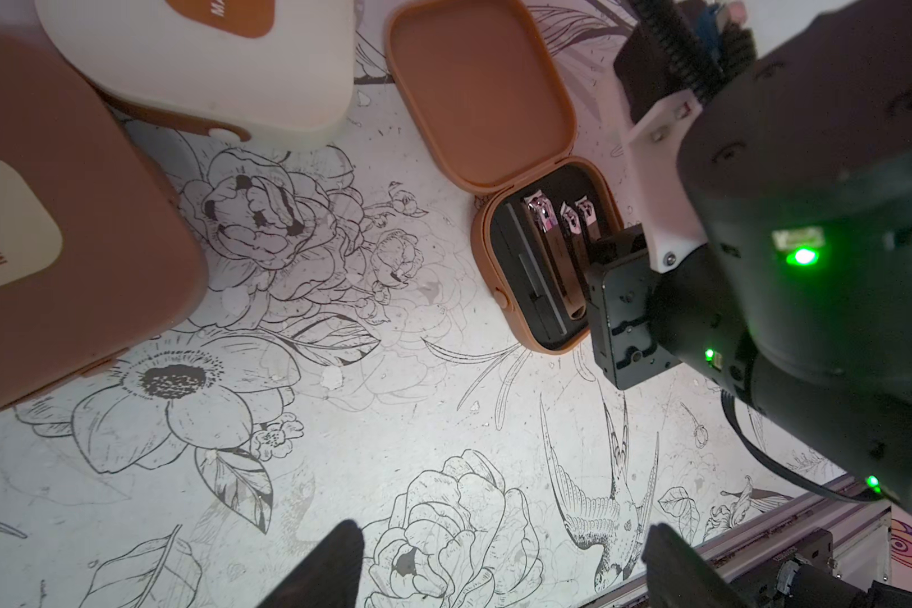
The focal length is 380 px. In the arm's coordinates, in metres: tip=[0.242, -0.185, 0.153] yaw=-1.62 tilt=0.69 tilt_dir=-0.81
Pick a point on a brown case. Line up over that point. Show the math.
Brown case: at (482, 90)
Spot straight below the gripper: (385, 427)
Gap right in the image: about 0.057 m
Gap up in the image: about 0.196 m
Image right, in the arm's axes = (cos(yaw), sin(yaw)) = (cos(-1.62), sin(-1.62)) = (-0.049, -0.999)
Image up, in the arm's axes = (-sin(yaw), cos(yaw)) = (0.999, -0.049)
Move = gap right * image right + gap up * image up = 0.057 * (-0.049, -0.999) + 0.196 * (0.999, -0.049) = (0.193, -0.067) m
New position = tip + move = (0.242, -0.185) + (0.193, -0.067) = (0.435, -0.252) m
Length of the move = sqrt(0.193^2 + (-0.067)^2) = 0.204 m
Lined up before moving (within 0.02 m)? 0.204 >= 0.02, so no
